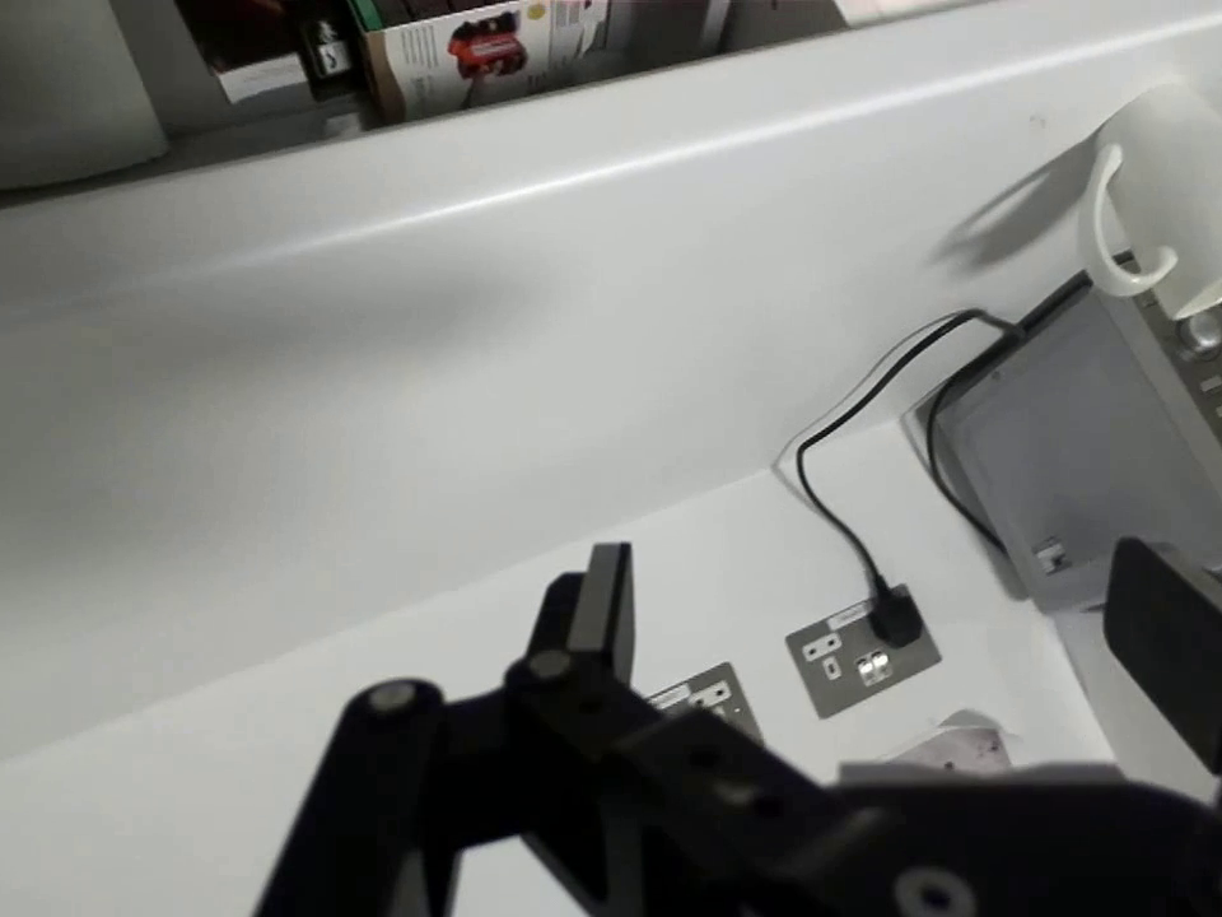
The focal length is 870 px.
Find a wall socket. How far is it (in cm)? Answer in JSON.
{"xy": [862, 648], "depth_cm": 86.6}
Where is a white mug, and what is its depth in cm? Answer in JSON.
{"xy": [1206, 210], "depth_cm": 41.0}
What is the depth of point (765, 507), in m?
0.891
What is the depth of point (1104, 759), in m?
0.884
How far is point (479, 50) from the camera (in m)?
0.441
